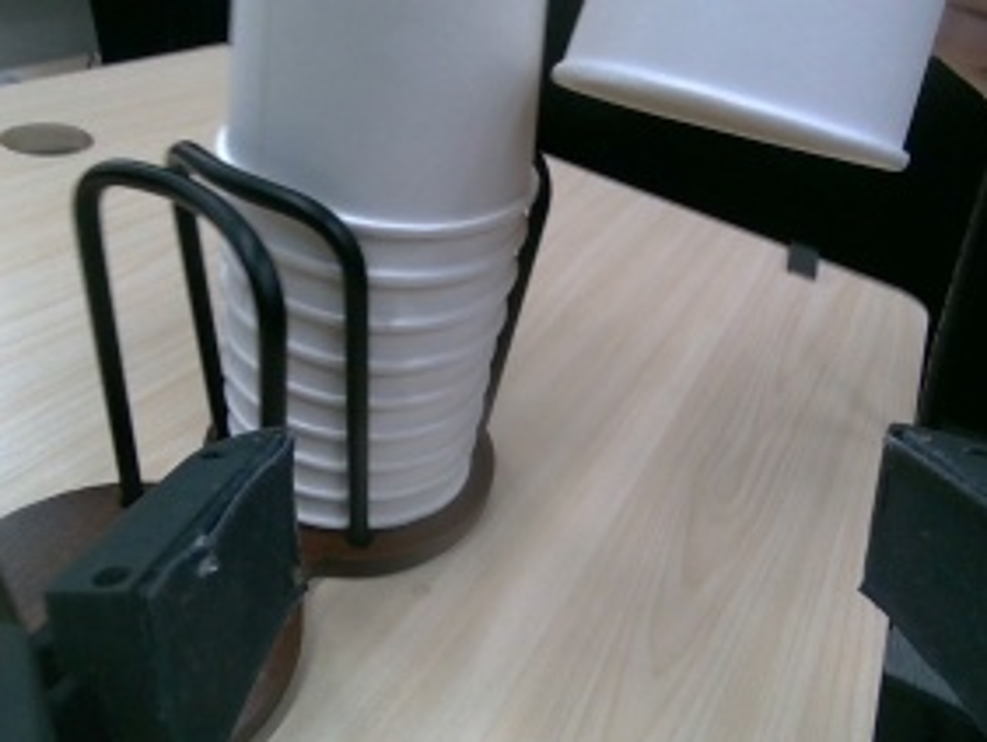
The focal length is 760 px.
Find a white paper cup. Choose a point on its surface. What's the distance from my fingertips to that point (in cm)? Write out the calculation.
Where the fingertips would meet: pixel (576, 470), depth ~ 11.4 cm
White paper cup: pixel (792, 75), depth ~ 14.7 cm
Ahead = object depth - fingertip depth = 14.7 - 11.4 = 3.3 cm
Right of the fingertips ~ 4.5 cm
Down from the fingertips ~ -7.5 cm
Distance = sqrt(ahead**2 + right**2 + down**2) = sqrt(3.3**2 + 4.5**2 + (-7.5)**2) = 9.3 cm
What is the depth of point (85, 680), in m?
0.065
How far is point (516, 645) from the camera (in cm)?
24.8
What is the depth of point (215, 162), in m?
0.186
